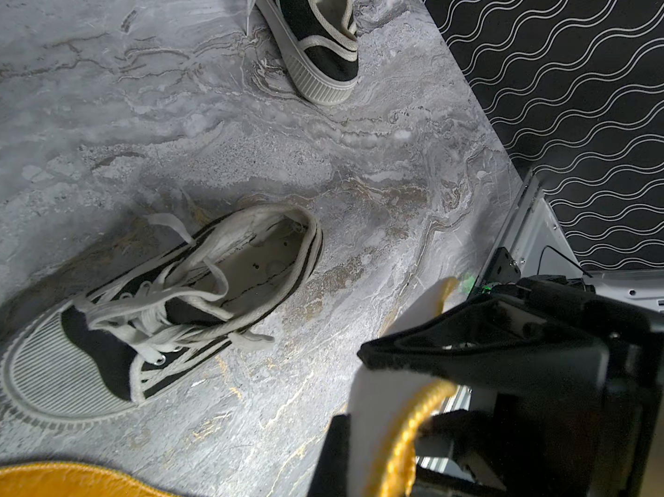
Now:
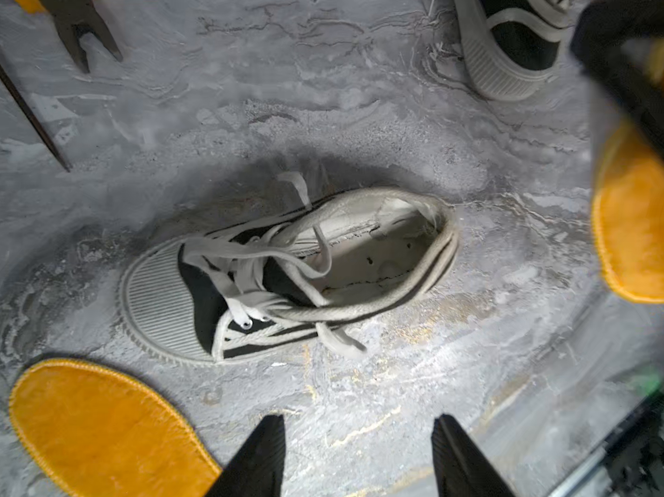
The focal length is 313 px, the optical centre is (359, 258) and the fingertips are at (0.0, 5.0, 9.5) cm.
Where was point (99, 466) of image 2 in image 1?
out of view
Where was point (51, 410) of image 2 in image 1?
out of view
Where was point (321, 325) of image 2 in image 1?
[232, 334]
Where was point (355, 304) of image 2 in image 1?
[256, 307]
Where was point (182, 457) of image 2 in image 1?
out of view
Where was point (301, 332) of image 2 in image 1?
[214, 347]
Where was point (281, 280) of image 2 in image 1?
[186, 312]
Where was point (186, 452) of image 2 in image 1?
out of view
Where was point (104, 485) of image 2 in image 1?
out of view
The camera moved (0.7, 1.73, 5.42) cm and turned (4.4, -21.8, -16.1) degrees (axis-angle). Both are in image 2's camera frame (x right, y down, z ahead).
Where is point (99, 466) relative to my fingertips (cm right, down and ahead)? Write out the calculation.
Match in image 1: out of view, so can't triangulate
Estimated depth ≈ 21.3 cm
Right of the camera ≈ -17.7 cm
Down from the camera ≈ 13.4 cm
From the fingertips = (right, down, depth) - fingertips = (-17.7, 13.4, 21.3) - (0.0, 5.0, 9.5) = (-17.7, 8.4, 11.8) cm
Between the fingers? no
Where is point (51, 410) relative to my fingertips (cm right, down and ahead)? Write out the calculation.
Match in image 1: out of view, so can't triangulate
Estimated depth ≈ 20.9 cm
Right of the camera ≈ -20.6 cm
Down from the camera ≈ 9.6 cm
From the fingertips = (right, down, depth) - fingertips = (-20.6, 9.6, 20.9) - (0.0, 5.0, 9.5) = (-20.6, 4.6, 11.4) cm
Between the fingers? no
